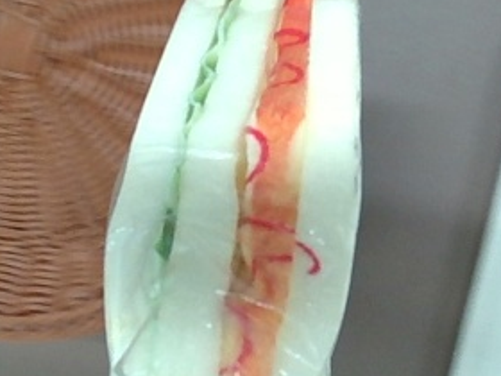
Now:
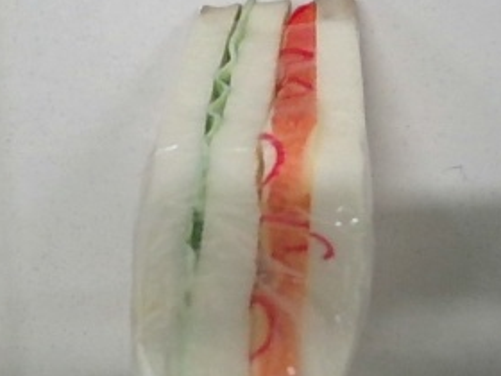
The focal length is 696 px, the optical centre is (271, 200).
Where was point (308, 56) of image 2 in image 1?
moved
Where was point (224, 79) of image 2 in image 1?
moved
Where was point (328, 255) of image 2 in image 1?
moved
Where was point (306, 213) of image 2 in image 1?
moved
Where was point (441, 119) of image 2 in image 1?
out of view
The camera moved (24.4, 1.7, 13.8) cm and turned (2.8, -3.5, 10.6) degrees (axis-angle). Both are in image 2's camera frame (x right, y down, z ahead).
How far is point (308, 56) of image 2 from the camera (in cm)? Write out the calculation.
Match in image 1: it moved, so can't triangulate
Depth by eye ~ 17.8 cm
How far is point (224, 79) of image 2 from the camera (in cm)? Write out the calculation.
Match in image 1: it moved, so can't triangulate
Depth by eye ~ 17.5 cm
